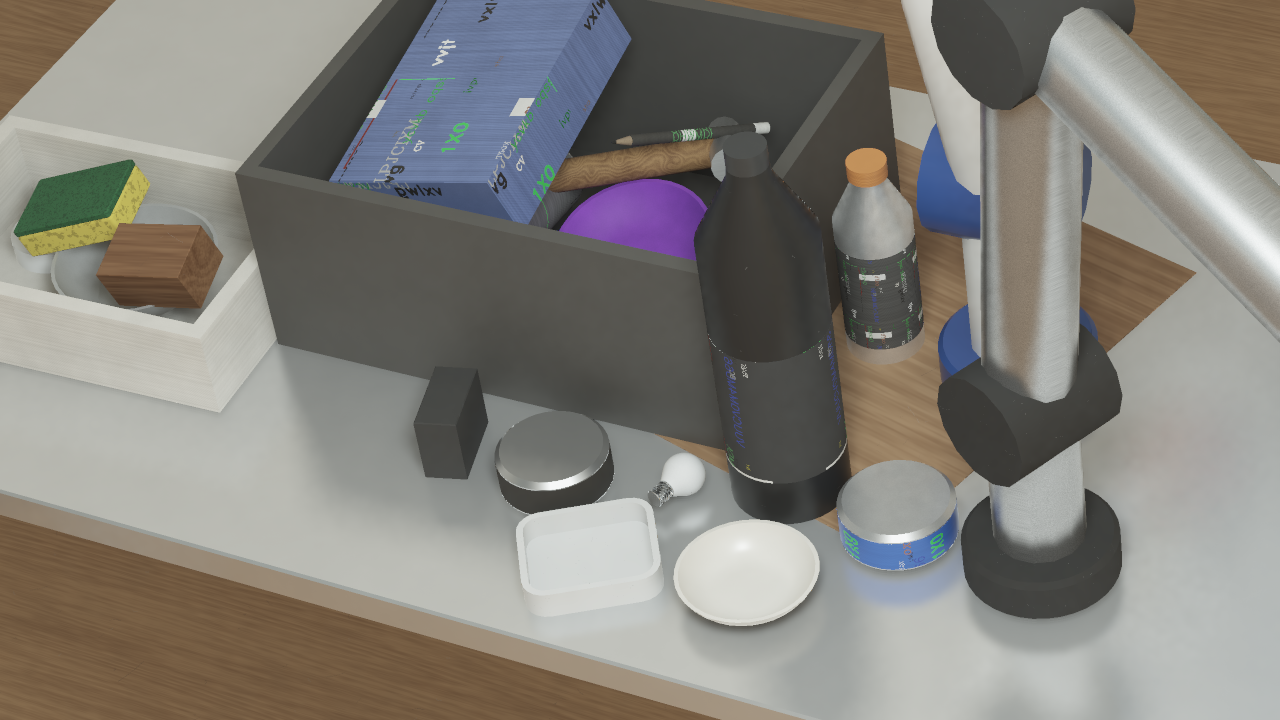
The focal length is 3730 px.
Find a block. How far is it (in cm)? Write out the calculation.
Location: (160, 265)
Edges: (101, 263), (218, 267)
Size in pixels = sqrt((218 - 101)**2 + (267 - 263)**2) = 117 px
True size ~ 9.0 cm
Depth = focal length * true size / size in pixels = 3730 * 9.0 / 117 = 286.9 cm
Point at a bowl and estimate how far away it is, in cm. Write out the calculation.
Location: (746, 572)
Edges: (674, 572), (818, 572)
Size in pixels = 818 - 674 = 144 px
True size ~ 10.2 cm
Depth = focal length * true size / size in pixels = 3730 * 10.2 / 144 = 264.2 cm
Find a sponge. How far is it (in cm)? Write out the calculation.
Location: (81, 207)
Edges: (18, 222), (145, 194)
Size in pixels = sqrt((145 - 18)**2 + (222 - 194)**2) = 130 px
True size ~ 10.6 cm
Depth = focal length * true size / size in pixels = 3730 * 10.6 / 130 = 304.1 cm
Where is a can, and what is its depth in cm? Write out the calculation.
Location: (554, 462)
Edges: (496, 470), (610, 450)
Size in pixels = sqrt((610 - 496)**2 + (470 - 450)**2) = 116 px
True size ~ 8.4 cm
Depth = focal length * true size / size in pixels = 3730 * 8.4 / 116 = 270.1 cm
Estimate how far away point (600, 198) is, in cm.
286.3
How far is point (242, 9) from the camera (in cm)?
325.5
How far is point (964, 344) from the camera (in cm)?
274.4
